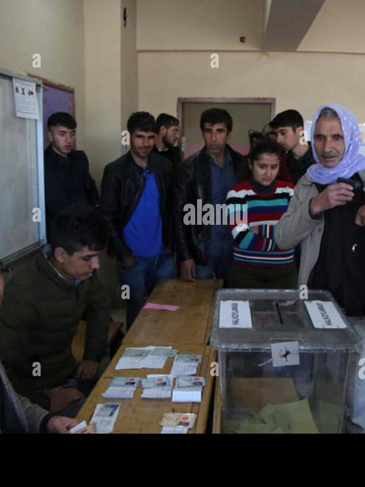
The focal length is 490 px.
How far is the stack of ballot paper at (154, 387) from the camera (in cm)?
149.6
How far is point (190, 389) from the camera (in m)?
1.461
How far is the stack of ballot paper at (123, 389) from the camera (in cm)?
148.8
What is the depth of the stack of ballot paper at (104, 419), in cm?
133.5
